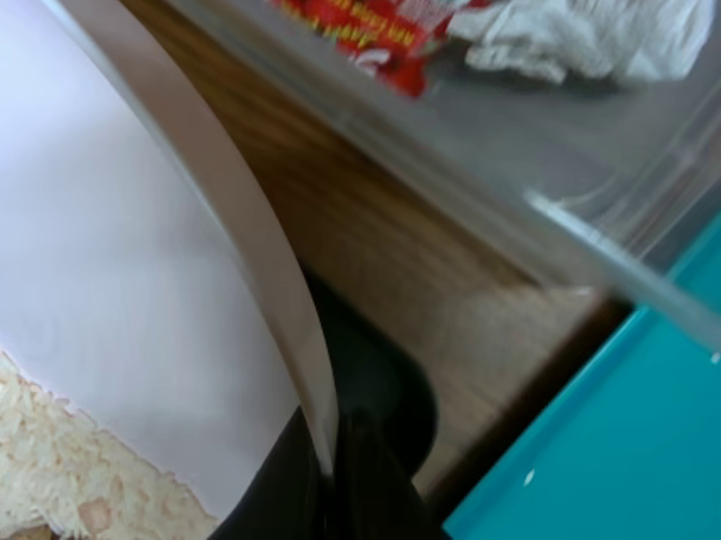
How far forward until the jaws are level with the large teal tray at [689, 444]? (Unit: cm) 7.1 cm
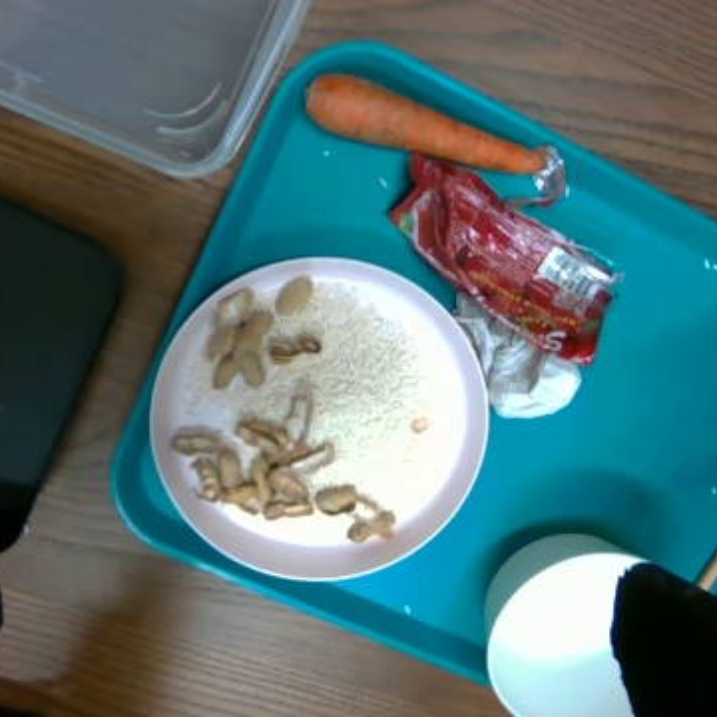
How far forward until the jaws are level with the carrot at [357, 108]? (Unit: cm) 26.8 cm
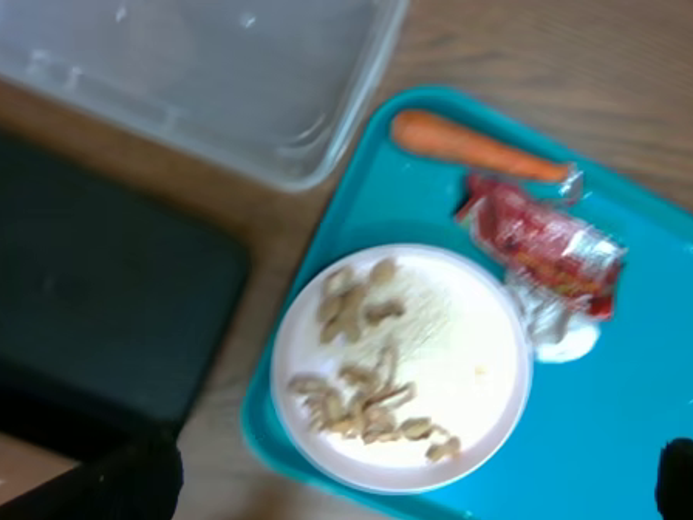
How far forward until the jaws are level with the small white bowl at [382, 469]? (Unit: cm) 21.2 cm
